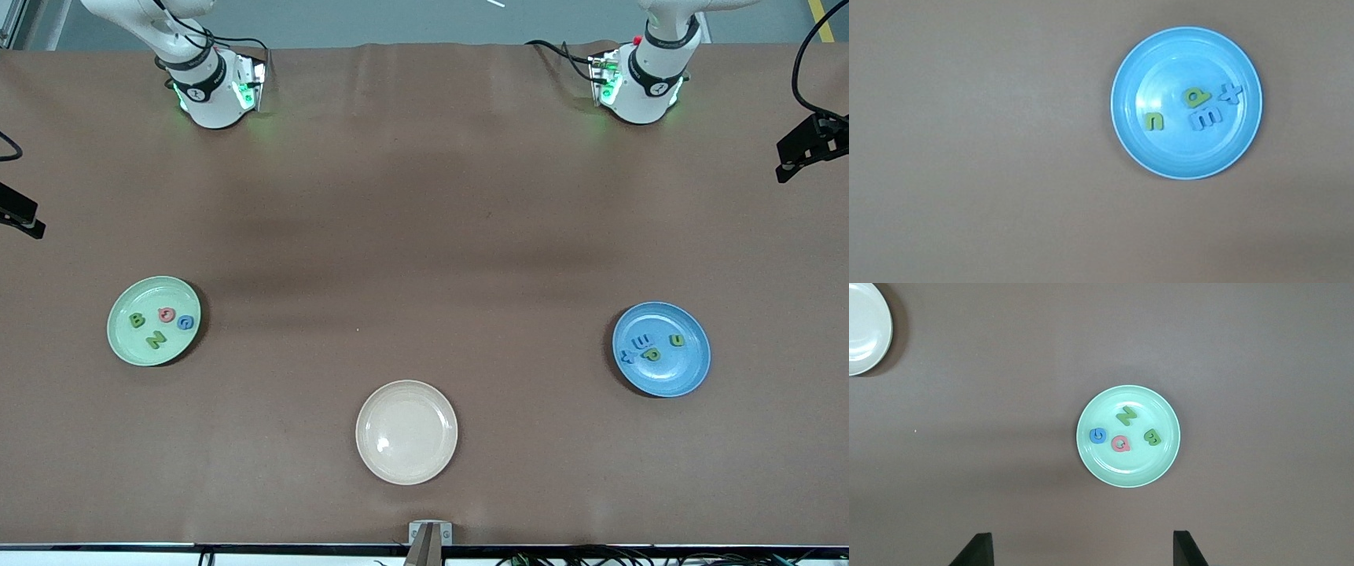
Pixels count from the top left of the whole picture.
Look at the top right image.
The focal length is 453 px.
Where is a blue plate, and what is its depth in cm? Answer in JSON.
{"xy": [1141, 153], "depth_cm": 60.8}
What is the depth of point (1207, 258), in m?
0.64
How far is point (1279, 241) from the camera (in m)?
0.63
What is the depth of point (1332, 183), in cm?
62.1
